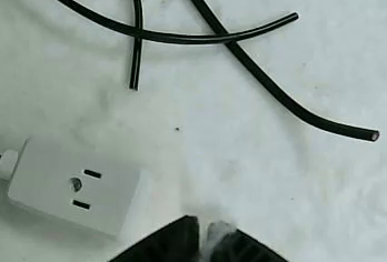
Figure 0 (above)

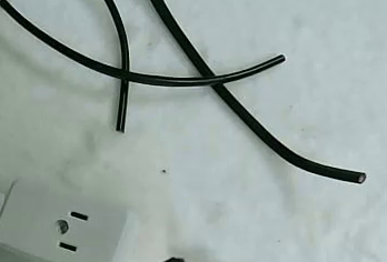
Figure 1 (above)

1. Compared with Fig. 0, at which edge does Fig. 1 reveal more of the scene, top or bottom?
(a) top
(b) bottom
(a)
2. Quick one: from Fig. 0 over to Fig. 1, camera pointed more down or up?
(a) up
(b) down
(a)
